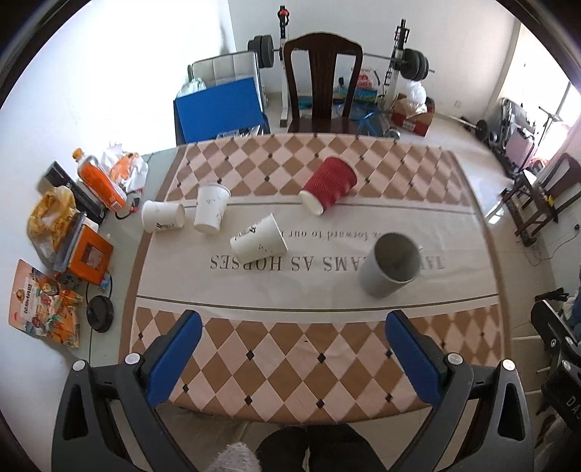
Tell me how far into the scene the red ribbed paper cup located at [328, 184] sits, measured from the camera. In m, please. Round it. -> 0.42 metres
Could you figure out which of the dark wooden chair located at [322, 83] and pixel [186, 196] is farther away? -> the dark wooden chair located at [322, 83]
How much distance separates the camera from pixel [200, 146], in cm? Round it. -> 59 centimetres
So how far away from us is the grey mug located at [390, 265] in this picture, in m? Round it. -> 0.37 metres
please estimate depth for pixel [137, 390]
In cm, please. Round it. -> 5 centimetres
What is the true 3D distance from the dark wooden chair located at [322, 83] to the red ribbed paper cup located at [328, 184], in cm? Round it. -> 96 centimetres
